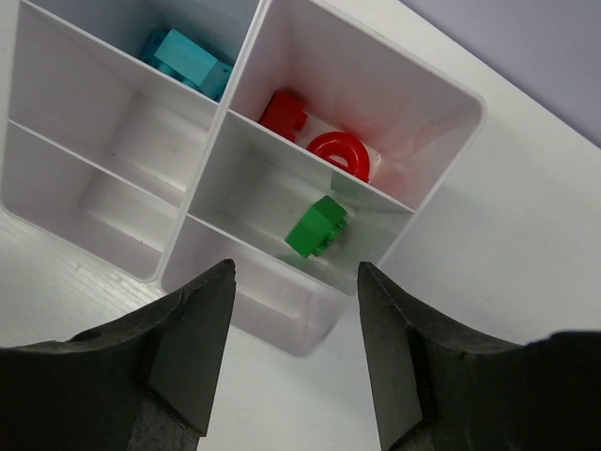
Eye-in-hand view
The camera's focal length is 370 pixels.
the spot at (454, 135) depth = 16.0 cm.
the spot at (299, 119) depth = 24.2 cm.
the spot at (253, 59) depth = 15.0 cm.
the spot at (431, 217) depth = 28.0 cm.
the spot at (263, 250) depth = 19.2 cm.
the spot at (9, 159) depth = 18.4 cm.
